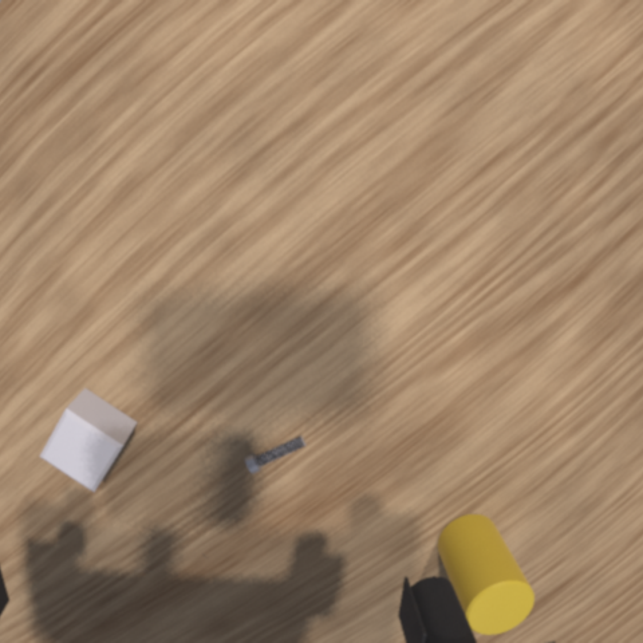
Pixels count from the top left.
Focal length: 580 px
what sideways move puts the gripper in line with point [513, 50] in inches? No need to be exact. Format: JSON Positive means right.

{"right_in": 4}

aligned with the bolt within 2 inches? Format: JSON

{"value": true}

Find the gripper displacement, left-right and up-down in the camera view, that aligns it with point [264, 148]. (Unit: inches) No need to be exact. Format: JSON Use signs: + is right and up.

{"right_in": 1, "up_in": 4}

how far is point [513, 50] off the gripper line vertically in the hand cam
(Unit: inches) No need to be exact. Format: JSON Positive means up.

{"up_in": 6}

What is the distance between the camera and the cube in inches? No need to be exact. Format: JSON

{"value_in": 8}

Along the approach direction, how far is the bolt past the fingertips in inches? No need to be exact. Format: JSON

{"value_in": 4}

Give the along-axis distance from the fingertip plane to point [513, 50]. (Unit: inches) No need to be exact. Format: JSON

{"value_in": 4}

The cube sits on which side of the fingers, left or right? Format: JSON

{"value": "left"}

